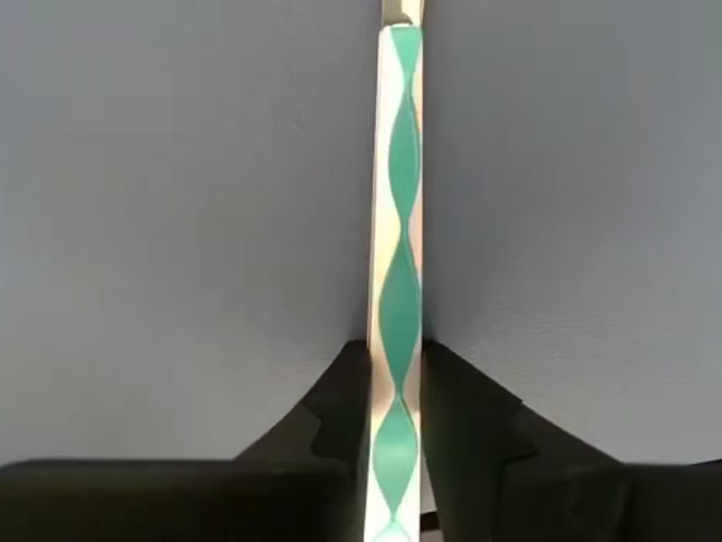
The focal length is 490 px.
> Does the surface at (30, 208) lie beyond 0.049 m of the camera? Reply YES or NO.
YES
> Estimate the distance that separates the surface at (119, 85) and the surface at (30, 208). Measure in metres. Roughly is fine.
0.04 m
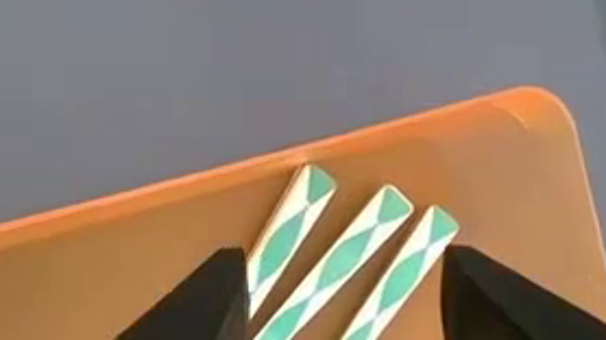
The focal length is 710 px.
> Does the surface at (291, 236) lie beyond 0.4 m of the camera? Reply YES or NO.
NO
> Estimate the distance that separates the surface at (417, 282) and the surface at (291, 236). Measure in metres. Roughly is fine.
0.05 m
